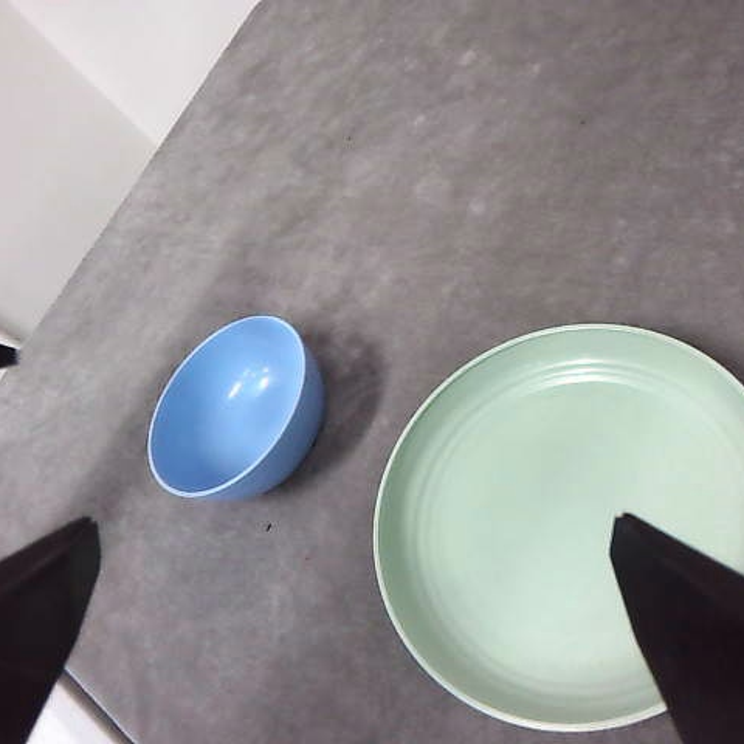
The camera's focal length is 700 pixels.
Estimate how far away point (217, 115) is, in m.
0.831
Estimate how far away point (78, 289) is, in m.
0.801
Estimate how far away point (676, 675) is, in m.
0.102
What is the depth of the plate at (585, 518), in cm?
32.6
